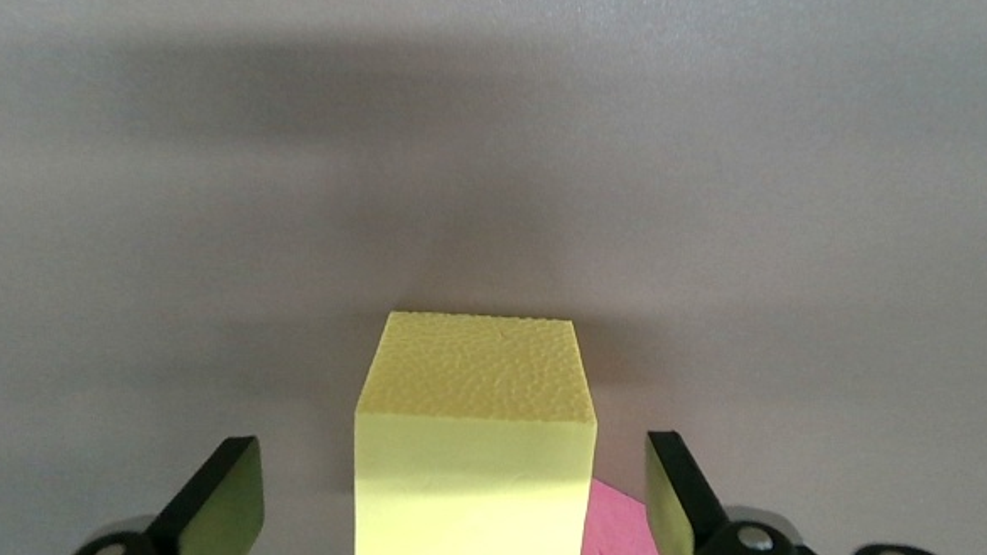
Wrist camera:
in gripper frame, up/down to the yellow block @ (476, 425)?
0.6 centimetres up.

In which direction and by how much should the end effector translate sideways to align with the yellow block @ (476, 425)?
0.6 centimetres to the right.

